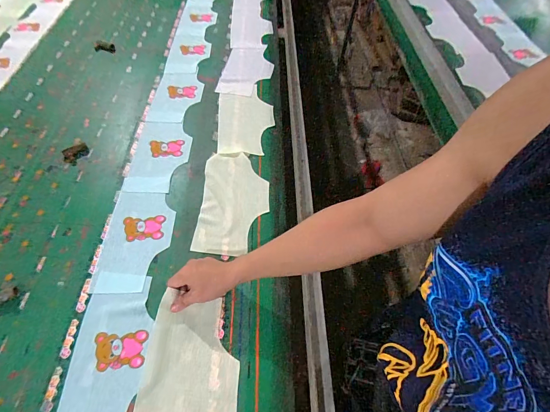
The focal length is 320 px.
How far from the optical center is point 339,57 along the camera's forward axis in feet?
8.27

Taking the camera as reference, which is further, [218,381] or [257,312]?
[257,312]

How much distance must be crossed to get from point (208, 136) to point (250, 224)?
0.984 feet

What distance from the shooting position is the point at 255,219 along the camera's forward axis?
0.67m

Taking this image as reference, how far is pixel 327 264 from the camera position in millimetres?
475

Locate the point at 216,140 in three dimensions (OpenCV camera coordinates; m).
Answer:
(-0.153, -0.170, 0.812)

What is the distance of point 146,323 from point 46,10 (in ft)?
4.22

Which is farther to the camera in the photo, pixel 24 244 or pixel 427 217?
pixel 24 244

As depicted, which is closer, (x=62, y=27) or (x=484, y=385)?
(x=484, y=385)

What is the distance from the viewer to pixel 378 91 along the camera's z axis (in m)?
2.22

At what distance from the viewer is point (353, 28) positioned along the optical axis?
2.31 meters

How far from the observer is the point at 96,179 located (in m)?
0.71

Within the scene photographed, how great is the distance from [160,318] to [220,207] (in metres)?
0.26

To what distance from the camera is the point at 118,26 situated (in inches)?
42.33

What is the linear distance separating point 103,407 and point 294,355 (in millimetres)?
308

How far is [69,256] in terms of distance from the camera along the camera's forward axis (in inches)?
23.36

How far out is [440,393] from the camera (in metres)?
0.32

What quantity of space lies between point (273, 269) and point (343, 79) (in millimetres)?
2448

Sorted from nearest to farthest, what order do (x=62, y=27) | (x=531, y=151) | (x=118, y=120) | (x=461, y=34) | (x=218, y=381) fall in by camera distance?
1. (x=531, y=151)
2. (x=218, y=381)
3. (x=118, y=120)
4. (x=62, y=27)
5. (x=461, y=34)

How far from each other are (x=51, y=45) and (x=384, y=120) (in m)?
1.84

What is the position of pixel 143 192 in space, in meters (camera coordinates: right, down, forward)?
(-0.300, -0.031, 0.697)

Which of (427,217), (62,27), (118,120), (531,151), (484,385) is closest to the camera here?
(531,151)

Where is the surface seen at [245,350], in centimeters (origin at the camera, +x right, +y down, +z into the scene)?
(-5.1, 24.5, 52.5)
